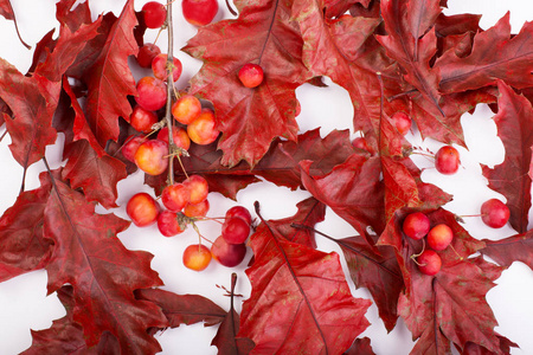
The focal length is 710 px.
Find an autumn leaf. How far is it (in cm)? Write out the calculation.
Position in the image: (184, 308)
Endpoints: (135, 294), (224, 317)
Size in the image = √((224 − 135)² + (317 − 294)²) = 92 px
Actual size ≈ 6.1 cm
Depth = focal length × actual size / size in the image = 710 × 6.1 / 92 = 47.1 cm
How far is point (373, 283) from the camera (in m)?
0.467
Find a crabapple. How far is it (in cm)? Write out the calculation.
Position in the image: (152, 156)
Endpoints: (147, 173), (158, 140)
Size in the image = √((158 − 147)² + (173 − 140)²) = 35 px
Actual size ≈ 2.2 cm
Depth = focal length × actual size / size in the image = 710 × 2.2 / 35 = 44.6 cm
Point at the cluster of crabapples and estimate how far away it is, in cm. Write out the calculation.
Position in the image: (445, 233)
Endpoints: (412, 257), (508, 208)
Size in the image = √((508 − 412)² + (257 − 208)²) = 108 px
Actual size ≈ 6.9 cm
Depth = focal length × actual size / size in the image = 710 × 6.9 / 108 = 45.4 cm
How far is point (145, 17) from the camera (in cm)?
46.6
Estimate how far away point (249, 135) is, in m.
0.456
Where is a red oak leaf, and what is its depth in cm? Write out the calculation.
Position in the image: (374, 275)
Endpoints: (353, 237), (397, 318)
Size in the image = √((397 − 353)² + (318 − 237)²) = 92 px
Actual size ≈ 6.1 cm
Depth = focal length × actual size / size in the image = 710 × 6.1 / 92 = 47.1 cm
